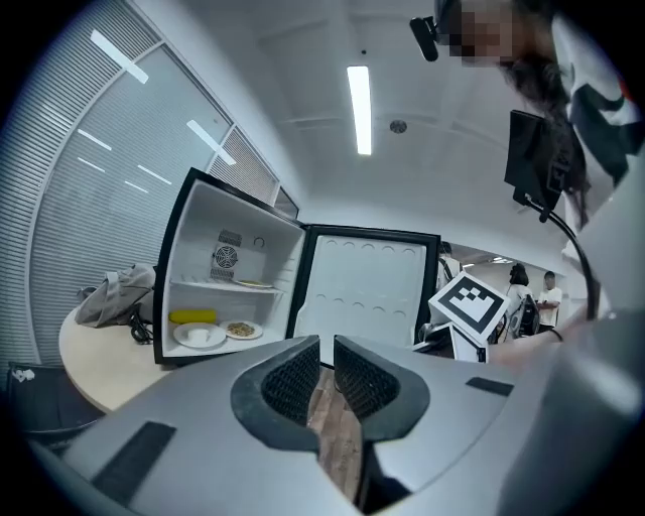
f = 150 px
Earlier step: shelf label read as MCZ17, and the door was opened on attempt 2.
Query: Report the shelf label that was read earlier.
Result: MCZ17
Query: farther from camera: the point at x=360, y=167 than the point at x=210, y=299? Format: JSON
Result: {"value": true}
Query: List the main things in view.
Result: An open mini fridge with plates and a yellow item inside, a grey bag on a round table, a black-and-white marker, gripper jaws, a ceiling light and several people.
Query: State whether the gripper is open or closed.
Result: Open, with a gap between the jaws
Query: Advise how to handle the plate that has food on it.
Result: Grip it by the rim and keep it level so the food doesn't spill.
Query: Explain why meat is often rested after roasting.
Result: Resting lets the juices settle back through the meat, so less is lost when it is cut.
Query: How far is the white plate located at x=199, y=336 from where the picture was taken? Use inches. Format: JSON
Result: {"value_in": 12.7}
